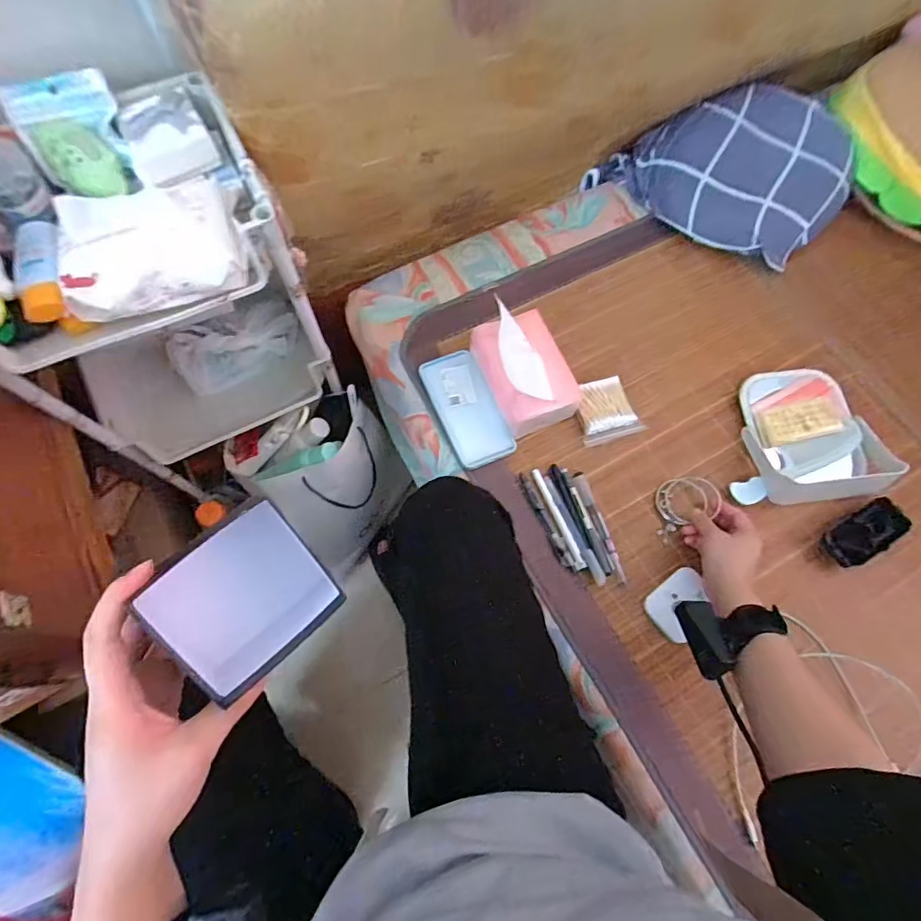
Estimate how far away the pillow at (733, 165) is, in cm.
79.7
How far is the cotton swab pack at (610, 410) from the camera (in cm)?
68.0
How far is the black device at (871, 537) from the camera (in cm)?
62.4
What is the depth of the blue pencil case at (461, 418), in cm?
67.5
